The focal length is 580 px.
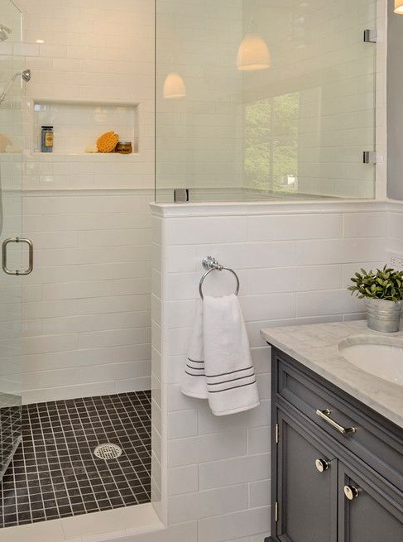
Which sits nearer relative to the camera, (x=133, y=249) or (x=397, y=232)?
(x=397, y=232)

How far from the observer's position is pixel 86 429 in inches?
129

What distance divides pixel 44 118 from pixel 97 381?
5.45 feet

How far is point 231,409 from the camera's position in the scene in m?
2.10

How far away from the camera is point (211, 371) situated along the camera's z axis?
208cm

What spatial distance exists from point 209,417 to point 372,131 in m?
1.37

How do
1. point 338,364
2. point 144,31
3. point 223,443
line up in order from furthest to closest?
point 144,31 > point 223,443 > point 338,364

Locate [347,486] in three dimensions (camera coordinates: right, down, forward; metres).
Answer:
(0.42, 0.61, 1.76)

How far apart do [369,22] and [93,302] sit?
7.31ft

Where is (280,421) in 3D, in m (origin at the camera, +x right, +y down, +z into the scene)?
(0.29, 0.55, 2.22)

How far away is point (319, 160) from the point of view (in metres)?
2.47

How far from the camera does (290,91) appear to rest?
239 centimetres

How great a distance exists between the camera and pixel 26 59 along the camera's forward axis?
10.9 ft

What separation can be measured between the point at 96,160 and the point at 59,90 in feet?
1.53

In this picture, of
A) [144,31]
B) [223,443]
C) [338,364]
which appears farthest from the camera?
[144,31]

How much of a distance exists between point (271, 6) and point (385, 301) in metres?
1.25

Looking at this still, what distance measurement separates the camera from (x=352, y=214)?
242cm

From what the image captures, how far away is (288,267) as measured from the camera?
2.32 metres

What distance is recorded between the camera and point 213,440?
2.30 metres

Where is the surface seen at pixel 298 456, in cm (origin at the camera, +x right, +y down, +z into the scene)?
(33, 63, 209)

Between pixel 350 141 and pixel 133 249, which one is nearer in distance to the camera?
pixel 350 141

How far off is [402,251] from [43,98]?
2221 millimetres

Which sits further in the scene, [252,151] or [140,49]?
[140,49]
